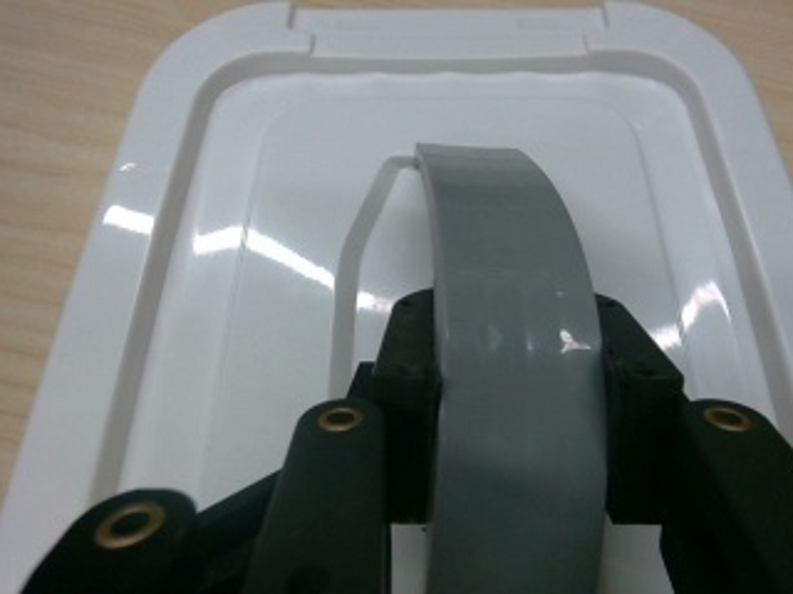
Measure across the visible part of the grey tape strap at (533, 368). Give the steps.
Actual size ≈ 2.2 cm
Edges: (442, 371), (600, 367)
Apparent size = √((600 − 442)² + (371 − 367)²) = 158 px
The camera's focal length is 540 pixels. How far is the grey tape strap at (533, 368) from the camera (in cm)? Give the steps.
Distance = focal length × actual size ÷ apparent size = 540 × 2.2 ÷ 158 = 7.5 cm
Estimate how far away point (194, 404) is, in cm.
12.1
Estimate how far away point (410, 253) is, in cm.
13.2
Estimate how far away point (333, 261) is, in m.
0.136
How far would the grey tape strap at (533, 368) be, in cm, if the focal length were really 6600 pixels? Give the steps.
Distance = focal length × actual size ÷ apparent size = 6600 × 2.2 ÷ 158 = 91.9 cm
